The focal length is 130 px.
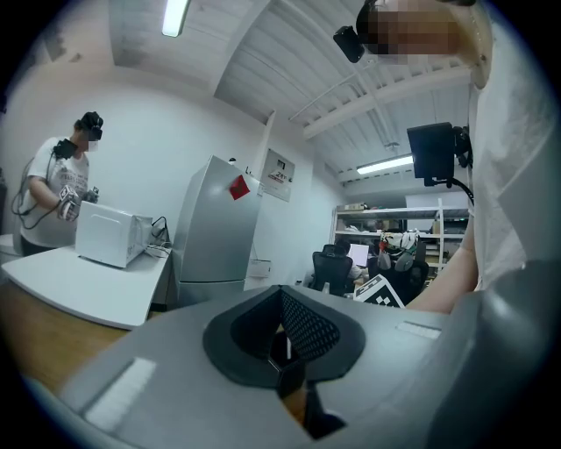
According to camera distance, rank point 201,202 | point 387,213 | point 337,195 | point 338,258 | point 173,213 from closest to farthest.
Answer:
1. point 201,202
2. point 173,213
3. point 338,258
4. point 387,213
5. point 337,195

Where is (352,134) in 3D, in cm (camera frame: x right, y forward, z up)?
(121.2, 181.6, 148.5)

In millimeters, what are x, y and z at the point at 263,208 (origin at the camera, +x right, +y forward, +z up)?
(-196, 1508, 170)

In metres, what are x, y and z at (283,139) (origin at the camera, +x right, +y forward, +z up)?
(0.045, 1.718, 1.195)

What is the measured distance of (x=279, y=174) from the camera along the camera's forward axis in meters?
1.650

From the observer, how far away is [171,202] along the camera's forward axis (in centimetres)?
110.5

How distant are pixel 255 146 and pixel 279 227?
1159 mm

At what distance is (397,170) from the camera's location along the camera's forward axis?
227.4 centimetres

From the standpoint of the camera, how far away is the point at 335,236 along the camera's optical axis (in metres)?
2.739

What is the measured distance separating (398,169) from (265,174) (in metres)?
2.939

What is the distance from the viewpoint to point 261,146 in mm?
1639

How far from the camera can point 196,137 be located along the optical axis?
47.56 inches

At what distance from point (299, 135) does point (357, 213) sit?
1803 mm

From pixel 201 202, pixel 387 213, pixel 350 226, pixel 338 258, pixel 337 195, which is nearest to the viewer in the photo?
pixel 201 202

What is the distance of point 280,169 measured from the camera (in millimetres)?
1662

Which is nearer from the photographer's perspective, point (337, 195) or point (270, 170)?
point (270, 170)

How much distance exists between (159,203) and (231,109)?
1.538 meters

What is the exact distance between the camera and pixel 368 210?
228.4cm

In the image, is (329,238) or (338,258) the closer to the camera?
(338,258)

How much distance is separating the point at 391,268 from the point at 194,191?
59.81 inches

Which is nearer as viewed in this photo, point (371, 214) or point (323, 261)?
point (323, 261)

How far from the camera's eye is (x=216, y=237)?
2.739 feet

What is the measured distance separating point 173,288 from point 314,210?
7.591 ft
